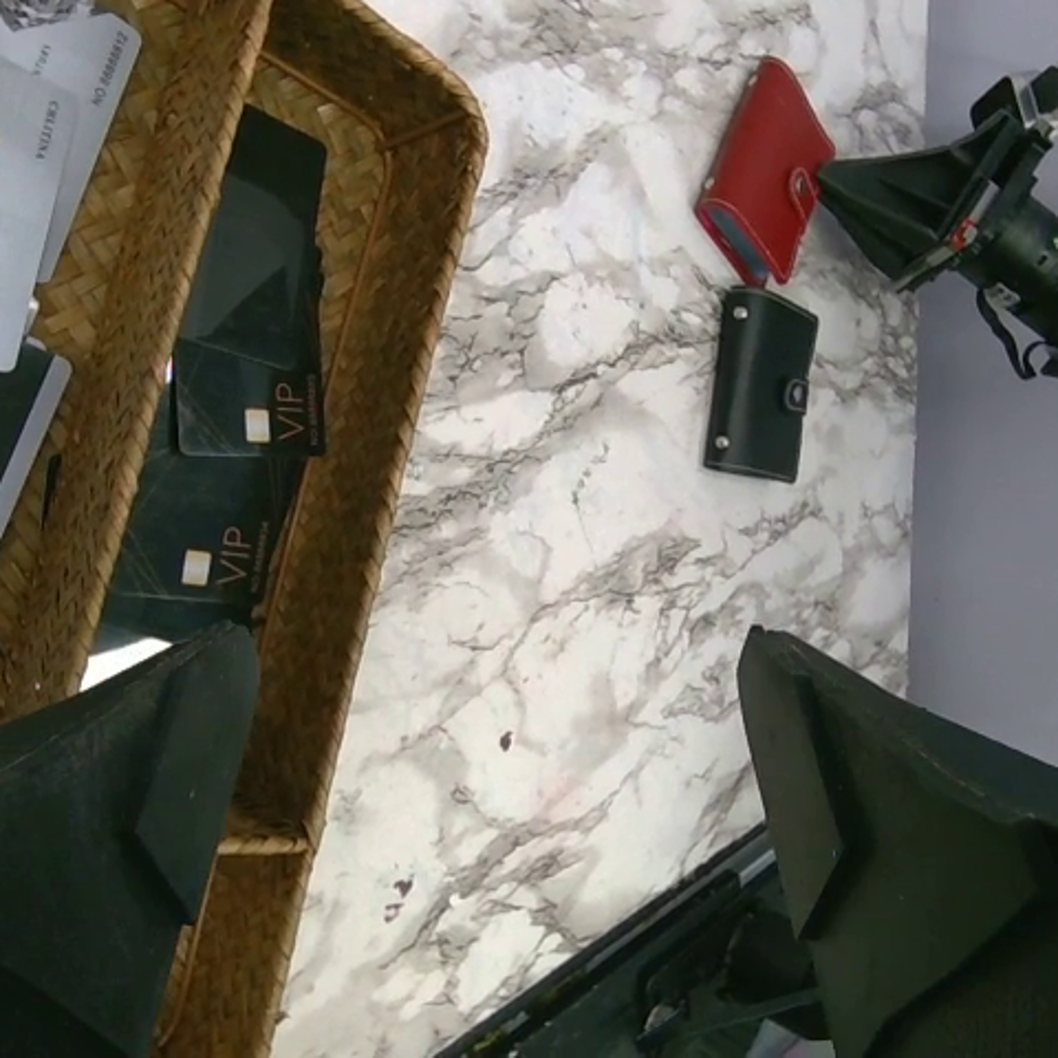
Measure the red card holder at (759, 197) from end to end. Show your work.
Actual size ≈ 11.2 cm
Edges: (734, 266), (800, 84)
Apparent size = sqrt((800 - 734)^2 + (266 - 84)^2) = 194 px
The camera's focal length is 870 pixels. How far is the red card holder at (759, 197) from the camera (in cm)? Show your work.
Depth = focal length * actual size / apparent size = 870 * 11.2 / 194 = 50.2 cm
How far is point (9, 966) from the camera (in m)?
0.083
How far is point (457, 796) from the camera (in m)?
0.397
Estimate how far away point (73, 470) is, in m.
0.255
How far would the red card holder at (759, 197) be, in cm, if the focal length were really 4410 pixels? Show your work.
Depth = focal length * actual size / apparent size = 4410 * 11.2 / 194 = 254.6 cm
